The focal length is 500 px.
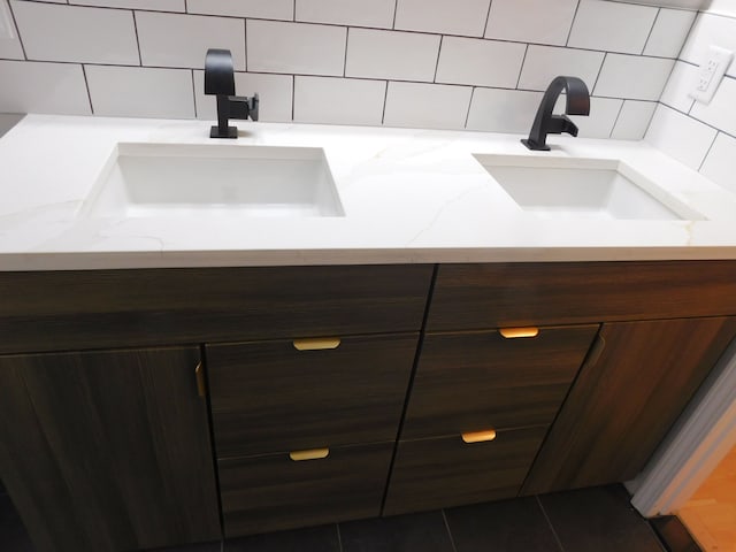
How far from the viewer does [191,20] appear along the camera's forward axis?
3.44 ft

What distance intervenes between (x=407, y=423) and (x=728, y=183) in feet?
3.01

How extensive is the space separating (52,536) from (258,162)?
92 cm

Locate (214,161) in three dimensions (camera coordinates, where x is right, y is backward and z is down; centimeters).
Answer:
(-34, -109, -25)

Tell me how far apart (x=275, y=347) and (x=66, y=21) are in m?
0.80

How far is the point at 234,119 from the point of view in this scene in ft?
3.52

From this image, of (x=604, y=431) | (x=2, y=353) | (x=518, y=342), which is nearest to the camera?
(x=2, y=353)

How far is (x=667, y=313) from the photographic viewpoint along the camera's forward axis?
1.00 m

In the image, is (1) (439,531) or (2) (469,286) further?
(1) (439,531)

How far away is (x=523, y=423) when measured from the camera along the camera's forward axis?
1.15 m

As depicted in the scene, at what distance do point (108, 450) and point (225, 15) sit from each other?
2.99ft

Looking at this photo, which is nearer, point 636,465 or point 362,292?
point 362,292

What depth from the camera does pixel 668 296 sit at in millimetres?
969

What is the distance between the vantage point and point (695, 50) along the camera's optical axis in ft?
4.00

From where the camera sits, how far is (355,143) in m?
1.15

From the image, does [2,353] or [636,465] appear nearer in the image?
[2,353]

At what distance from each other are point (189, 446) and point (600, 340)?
2.80 ft

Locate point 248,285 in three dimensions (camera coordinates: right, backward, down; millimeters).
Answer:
(-188, -783, 15)

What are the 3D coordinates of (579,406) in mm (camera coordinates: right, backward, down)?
(486, -1146, 301)

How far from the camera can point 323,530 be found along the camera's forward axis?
4.31 ft

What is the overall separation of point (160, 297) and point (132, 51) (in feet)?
2.04

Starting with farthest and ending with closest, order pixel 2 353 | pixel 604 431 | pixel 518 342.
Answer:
1. pixel 604 431
2. pixel 518 342
3. pixel 2 353

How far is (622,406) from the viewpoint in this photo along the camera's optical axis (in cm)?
118
